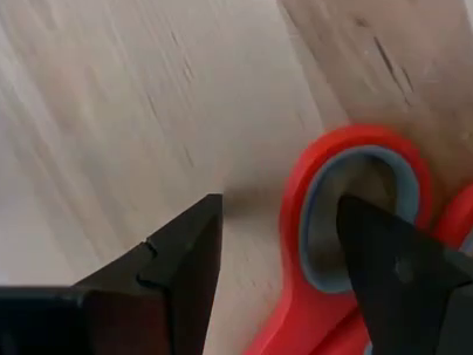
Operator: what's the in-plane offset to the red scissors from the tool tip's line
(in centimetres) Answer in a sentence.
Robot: 0.8 cm to the right and 3.0 cm down should do it.
